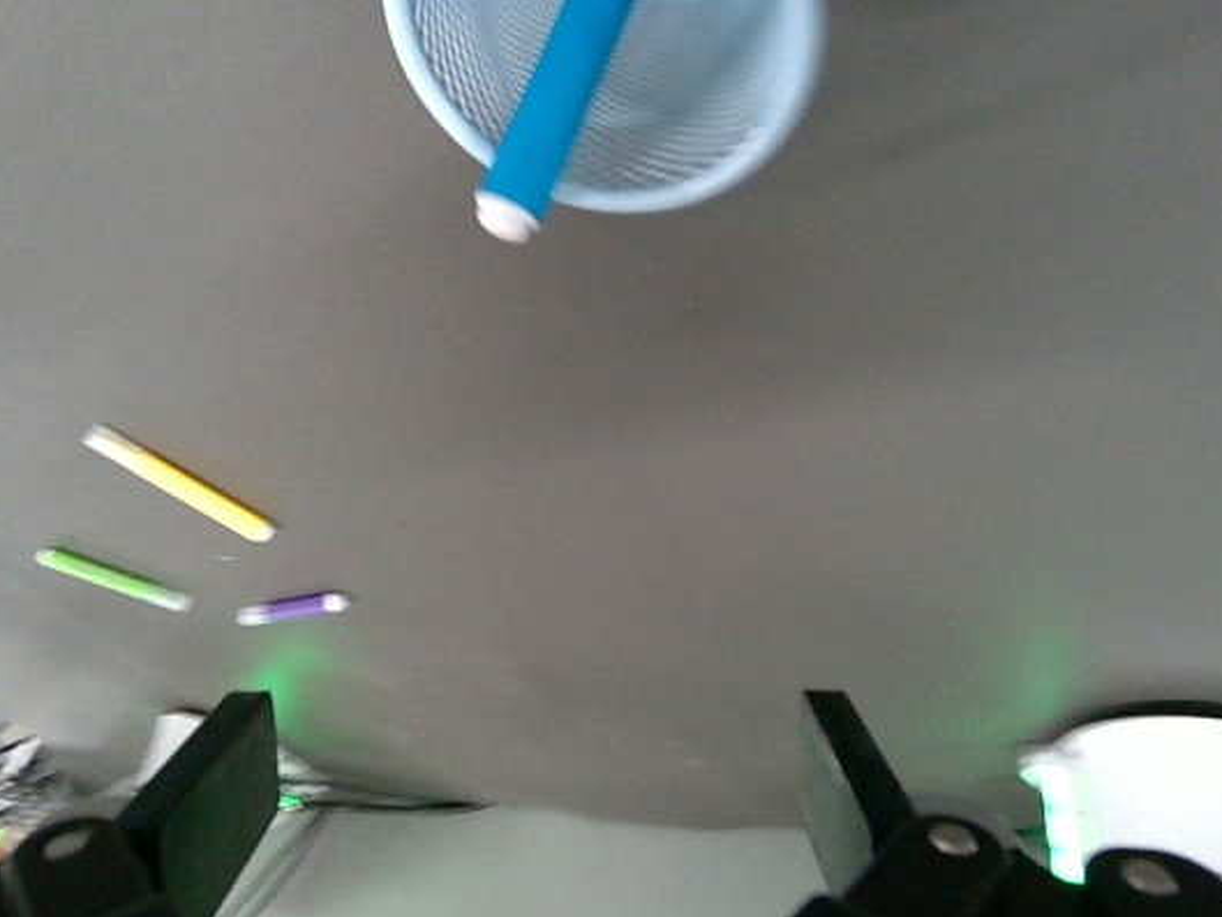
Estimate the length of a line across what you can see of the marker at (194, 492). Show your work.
Actual span ≈ 13.9 cm
Opposite edges: (88, 430), (271, 537)
Span in pixels = sqrt((271 - 88)^2 + (537 - 430)^2) = 212 px
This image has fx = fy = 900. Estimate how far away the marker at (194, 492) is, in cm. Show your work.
Depth = focal length * actual span / span in pixels = 900 * 13.9 / 212 = 59.0 cm
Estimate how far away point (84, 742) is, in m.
1.430
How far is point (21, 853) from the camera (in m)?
0.105
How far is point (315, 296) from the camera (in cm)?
42.5
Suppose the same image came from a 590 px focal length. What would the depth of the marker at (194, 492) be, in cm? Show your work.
Depth = focal length * actual span / span in pixels = 590 * 13.9 / 212 = 38.7 cm
